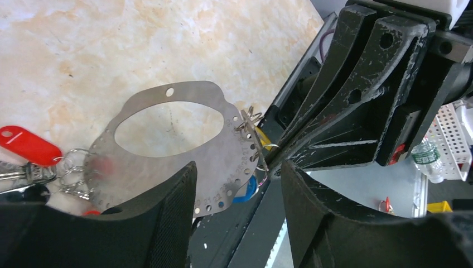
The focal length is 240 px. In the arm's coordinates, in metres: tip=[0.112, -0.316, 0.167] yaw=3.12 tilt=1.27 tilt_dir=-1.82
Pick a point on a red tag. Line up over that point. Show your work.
Red tag: at (20, 142)
Going straight down, the gripper lands at: (209, 173)
Gap right in the image ≈ -0.124 m
Gap up in the image ≈ 0.028 m
Image right, in the arm's axes = (cos(yaw), sin(yaw)) = (cos(3.12), sin(3.12)) = (-1.000, 0.022)
Image up, in the arm's axes = (-sin(yaw), cos(yaw)) = (-0.022, -1.000)
Move = gap right × image right + gap up × image up = -0.124 × (-1.000, 0.022) + 0.028 × (-0.022, -1.000) = (0.123, -0.031) m
New position = tip + move = (0.112, -0.316) + (0.123, -0.031) = (0.235, -0.347) m
Distance to move = √(0.123² + (-0.031)²) = 0.127 m
Lined up before the move (within 0.02 m)? 0.127 ≥ 0.02, so no
